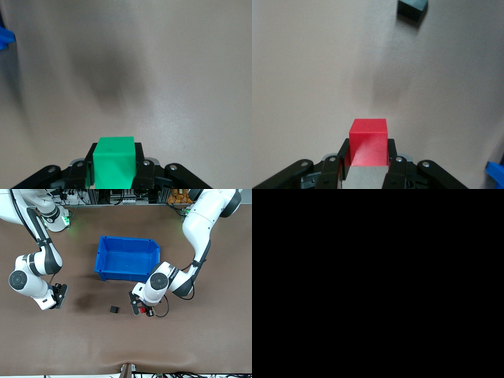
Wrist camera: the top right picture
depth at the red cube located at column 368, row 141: 13.6 centimeters
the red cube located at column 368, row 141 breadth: 3.5 centimeters
